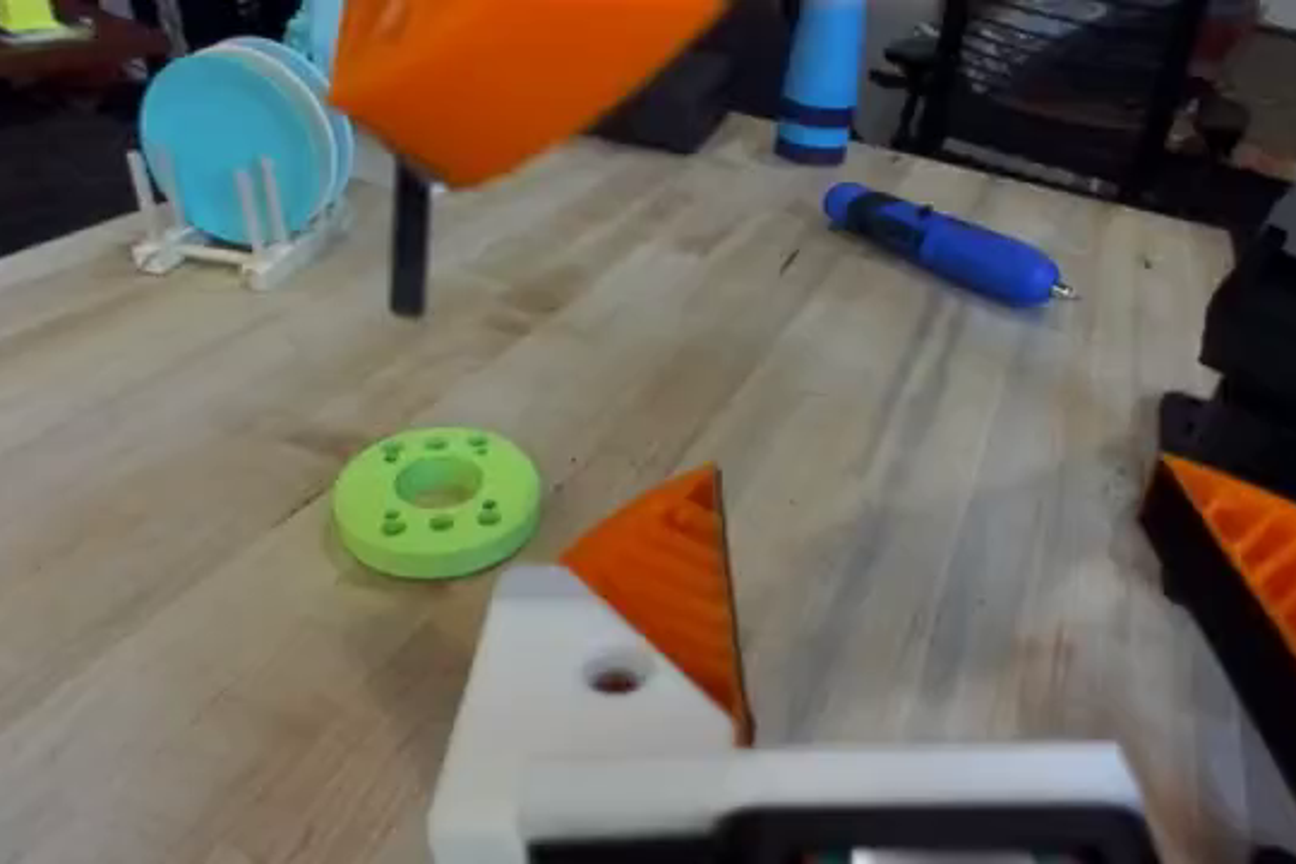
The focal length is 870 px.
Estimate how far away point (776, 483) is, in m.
0.456
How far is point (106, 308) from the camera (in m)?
0.515
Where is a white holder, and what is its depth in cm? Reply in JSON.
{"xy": [174, 243], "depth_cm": 56.1}
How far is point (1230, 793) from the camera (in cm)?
33.6
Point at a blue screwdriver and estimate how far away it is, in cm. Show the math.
Pixel: (990, 262)
Edge pixels: (823, 202), (1073, 294)
Size in the image = √((1073 - 823)² + (294 - 202)²) = 266 px
True size ≈ 21.4 cm
Depth = focal length × true size / size in the image = 870 × 21.4 / 266 = 70.0 cm
